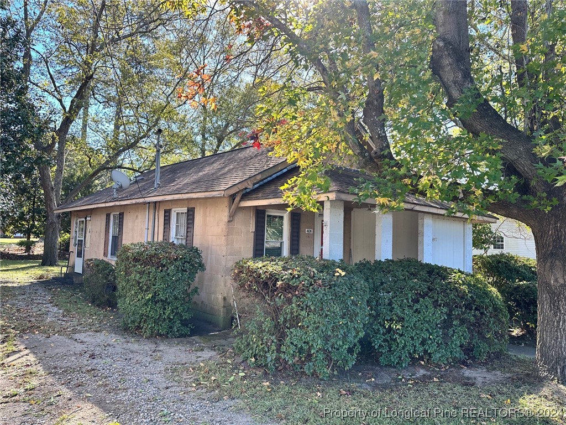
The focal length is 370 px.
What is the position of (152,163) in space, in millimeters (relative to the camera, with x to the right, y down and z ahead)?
(-8735, -3283, 24781)

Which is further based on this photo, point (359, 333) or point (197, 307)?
point (197, 307)

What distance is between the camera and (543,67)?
4863 mm

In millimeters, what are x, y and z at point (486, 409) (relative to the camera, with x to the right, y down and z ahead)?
(2379, 2301, 4324)

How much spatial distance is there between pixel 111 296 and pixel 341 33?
339 inches

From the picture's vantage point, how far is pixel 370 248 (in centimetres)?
1106

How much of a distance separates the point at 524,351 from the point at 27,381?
833cm

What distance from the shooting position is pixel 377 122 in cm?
611

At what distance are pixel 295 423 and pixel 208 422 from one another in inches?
37.1

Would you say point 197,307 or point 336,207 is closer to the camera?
point 336,207

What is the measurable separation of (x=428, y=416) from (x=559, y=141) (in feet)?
12.3

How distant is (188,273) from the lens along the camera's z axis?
7441 millimetres

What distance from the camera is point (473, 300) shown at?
6.12 metres

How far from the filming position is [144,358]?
238 inches

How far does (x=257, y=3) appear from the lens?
5.94 m

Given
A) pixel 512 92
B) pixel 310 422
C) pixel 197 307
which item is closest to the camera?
pixel 310 422

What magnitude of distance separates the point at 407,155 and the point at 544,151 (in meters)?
1.87

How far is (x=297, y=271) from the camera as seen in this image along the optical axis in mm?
5566

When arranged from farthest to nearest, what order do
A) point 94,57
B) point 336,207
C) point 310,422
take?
point 94,57
point 336,207
point 310,422

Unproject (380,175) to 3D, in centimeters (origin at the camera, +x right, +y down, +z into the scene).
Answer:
(159, -61, 605)

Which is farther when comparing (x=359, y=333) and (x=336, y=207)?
(x=336, y=207)

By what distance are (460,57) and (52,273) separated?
18034 mm

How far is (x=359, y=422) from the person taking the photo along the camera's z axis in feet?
13.1
